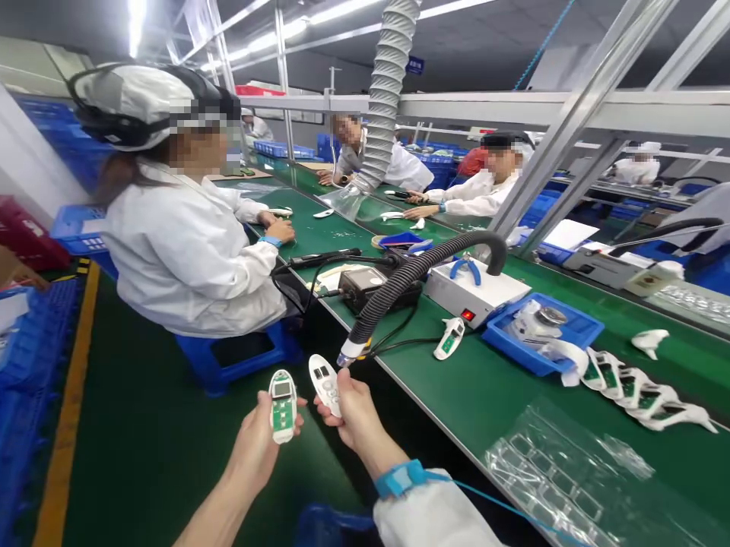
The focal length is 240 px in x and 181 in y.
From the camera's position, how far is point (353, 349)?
329 mm

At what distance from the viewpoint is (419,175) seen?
64.95 inches

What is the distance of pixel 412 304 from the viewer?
0.53 meters

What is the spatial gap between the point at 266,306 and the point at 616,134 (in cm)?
104.6

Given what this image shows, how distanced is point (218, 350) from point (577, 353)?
1018 mm

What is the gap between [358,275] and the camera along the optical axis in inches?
18.68

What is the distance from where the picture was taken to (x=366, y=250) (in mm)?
730

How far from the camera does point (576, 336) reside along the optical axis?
1.652ft

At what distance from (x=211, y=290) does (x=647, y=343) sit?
0.94 m

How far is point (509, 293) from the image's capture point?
0.46m

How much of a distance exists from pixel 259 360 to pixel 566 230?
143.3cm

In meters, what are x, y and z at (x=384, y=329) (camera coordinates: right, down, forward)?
(0.040, 0.148, 0.478)

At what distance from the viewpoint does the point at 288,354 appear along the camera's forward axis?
1.11 meters

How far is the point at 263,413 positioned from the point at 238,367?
2.503 feet

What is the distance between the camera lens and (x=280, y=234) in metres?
0.69

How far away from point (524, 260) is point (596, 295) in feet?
0.85

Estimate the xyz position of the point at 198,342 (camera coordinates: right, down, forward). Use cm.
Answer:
(-54.0, 29.6, 78.6)

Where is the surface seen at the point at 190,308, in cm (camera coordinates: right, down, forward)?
(-43.5, 11.6, 60.1)
